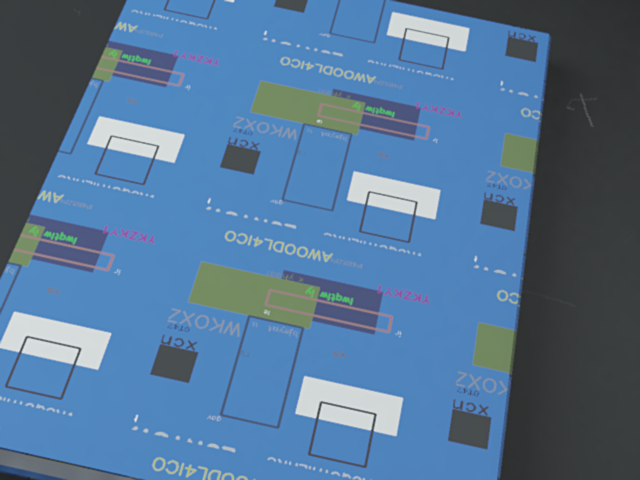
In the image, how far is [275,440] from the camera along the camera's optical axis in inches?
16.57

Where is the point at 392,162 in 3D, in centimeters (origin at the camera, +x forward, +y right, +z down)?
(50.5, 2.6, -2.8)

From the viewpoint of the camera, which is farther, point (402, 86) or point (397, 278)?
point (402, 86)

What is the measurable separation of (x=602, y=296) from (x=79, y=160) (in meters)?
0.19

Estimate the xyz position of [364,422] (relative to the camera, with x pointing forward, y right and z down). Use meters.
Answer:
(0.429, 0.013, 0.055)

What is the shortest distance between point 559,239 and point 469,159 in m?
0.04

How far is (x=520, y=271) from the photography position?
478 millimetres

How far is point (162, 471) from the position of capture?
16.11 inches

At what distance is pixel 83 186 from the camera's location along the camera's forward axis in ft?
1.57

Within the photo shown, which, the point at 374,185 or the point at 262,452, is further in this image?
the point at 374,185

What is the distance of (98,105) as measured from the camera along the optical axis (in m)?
0.51

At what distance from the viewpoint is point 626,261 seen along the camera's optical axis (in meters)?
0.51

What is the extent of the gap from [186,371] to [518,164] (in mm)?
153

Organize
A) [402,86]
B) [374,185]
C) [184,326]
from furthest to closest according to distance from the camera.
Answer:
1. [402,86]
2. [374,185]
3. [184,326]

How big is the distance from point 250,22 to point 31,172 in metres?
0.11

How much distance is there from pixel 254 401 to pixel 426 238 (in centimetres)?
9.2

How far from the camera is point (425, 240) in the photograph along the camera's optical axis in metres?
0.48

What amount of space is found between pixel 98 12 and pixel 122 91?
0.207 feet

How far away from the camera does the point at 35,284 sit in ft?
1.47

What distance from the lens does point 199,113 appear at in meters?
0.51

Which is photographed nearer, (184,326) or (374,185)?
(184,326)

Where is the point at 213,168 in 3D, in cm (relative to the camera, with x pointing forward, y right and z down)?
(49.3, -3.7, -2.5)

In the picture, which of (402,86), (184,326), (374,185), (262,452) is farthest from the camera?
(402,86)
